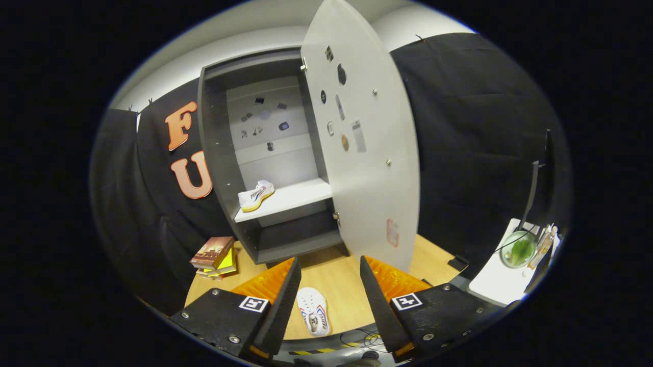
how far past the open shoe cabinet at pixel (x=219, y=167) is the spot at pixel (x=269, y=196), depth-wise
18 cm
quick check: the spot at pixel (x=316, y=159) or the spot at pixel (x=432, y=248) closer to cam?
the spot at pixel (x=432, y=248)
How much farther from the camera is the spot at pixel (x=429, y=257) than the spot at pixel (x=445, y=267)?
7 cm
